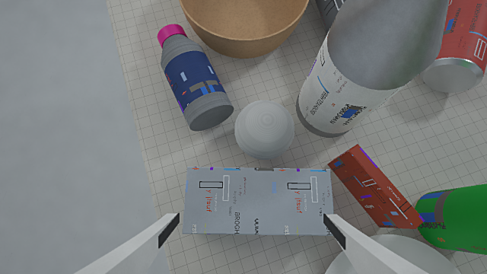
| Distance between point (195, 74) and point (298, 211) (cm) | 15.1 |
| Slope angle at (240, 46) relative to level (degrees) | 82 |
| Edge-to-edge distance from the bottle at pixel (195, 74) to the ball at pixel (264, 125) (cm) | 0.9 |
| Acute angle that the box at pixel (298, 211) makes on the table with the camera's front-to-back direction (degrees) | 87 |
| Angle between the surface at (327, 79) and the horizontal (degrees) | 90 |
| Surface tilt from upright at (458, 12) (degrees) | 41 |
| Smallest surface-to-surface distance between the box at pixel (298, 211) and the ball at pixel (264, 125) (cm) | 1.2 |
